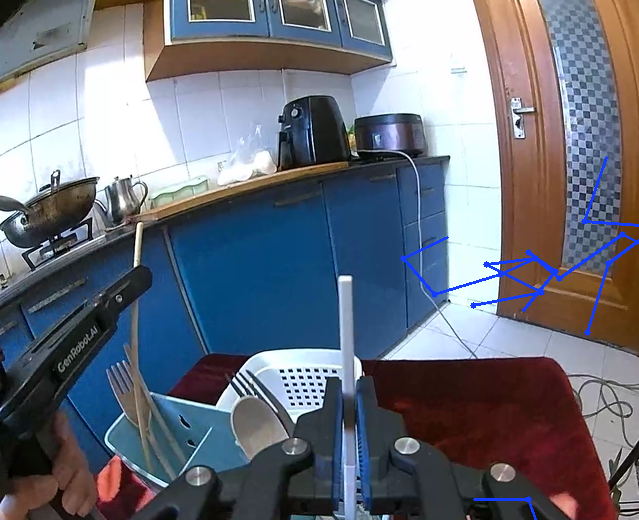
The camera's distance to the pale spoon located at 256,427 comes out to 14.9 centimetres.
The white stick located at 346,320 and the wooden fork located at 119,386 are 19.0 centimetres apart.
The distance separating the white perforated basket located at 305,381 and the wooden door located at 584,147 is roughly 130.9 centimetres.
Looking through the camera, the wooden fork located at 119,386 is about 18.4 centimetres away.
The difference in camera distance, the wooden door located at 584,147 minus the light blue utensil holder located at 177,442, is 62.8 centimetres.
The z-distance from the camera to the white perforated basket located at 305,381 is 32.0 centimetres.
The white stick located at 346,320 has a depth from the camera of 10.9 centimetres.
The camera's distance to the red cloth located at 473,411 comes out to 28.3 centimetres.
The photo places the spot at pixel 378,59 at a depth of 129.0 centimetres.
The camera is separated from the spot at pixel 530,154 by 102.0 centimetres.
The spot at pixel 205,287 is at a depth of 71.1 centimetres.
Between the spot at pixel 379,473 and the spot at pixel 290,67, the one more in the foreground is the spot at pixel 379,473.
